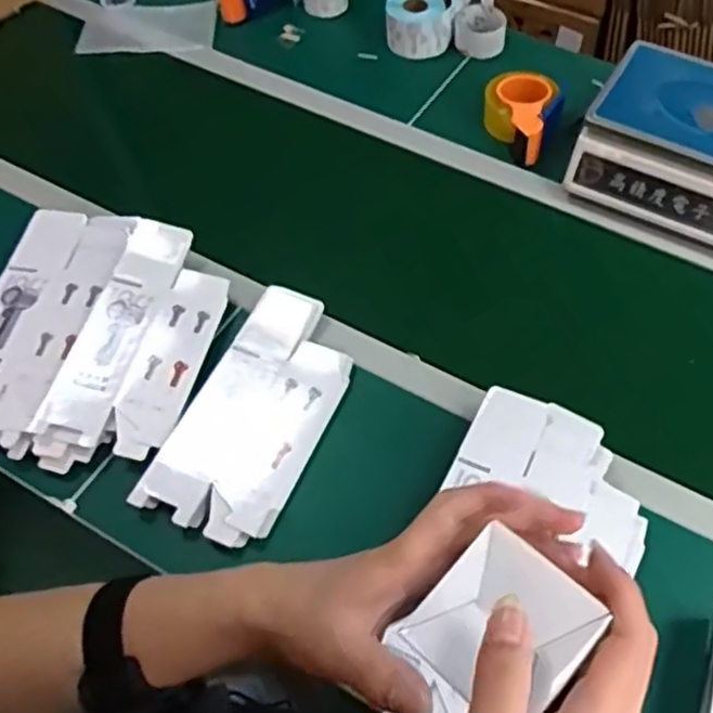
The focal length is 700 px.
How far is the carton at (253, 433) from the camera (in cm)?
78.1
